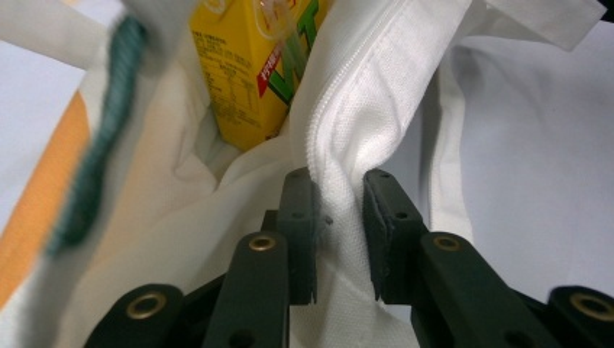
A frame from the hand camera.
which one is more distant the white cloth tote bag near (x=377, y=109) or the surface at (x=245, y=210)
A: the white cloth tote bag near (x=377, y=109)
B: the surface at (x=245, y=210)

B: the surface at (x=245, y=210)

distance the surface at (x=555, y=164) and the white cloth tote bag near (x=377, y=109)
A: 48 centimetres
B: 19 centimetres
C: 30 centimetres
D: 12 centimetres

B: 19 centimetres

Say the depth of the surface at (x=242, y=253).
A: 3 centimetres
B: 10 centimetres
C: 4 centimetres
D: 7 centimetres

D: 7 centimetres

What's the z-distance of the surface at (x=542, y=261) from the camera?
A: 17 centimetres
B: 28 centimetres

A: 17 centimetres

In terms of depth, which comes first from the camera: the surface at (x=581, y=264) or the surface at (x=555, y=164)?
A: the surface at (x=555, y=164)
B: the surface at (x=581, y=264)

B: the surface at (x=581, y=264)

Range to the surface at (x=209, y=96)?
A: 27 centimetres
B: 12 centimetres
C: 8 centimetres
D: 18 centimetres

D: 18 centimetres

